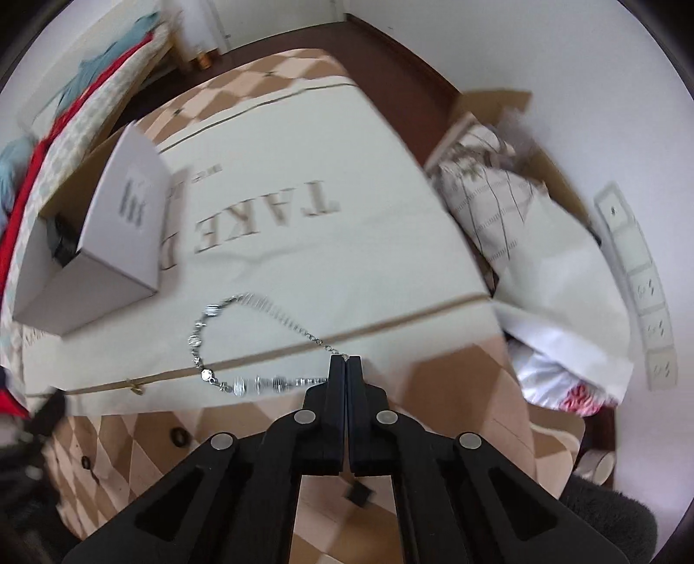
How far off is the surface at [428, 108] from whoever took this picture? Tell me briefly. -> Around 79.0 centimetres.
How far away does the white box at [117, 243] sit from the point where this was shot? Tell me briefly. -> Roughly 11.3 centimetres from the viewpoint.
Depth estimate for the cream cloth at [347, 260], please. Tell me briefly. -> About 14.7 centimetres.
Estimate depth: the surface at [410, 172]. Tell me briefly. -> Maybe 16.2 centimetres.
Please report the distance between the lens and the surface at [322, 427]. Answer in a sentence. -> The camera is 7.8 centimetres from the surface at [322, 427].
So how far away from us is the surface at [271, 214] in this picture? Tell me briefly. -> 16.0 centimetres from the camera.
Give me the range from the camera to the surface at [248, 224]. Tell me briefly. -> 16.0 centimetres, roughly.
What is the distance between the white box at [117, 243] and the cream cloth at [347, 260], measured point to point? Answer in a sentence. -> The distance is about 14.1 centimetres.
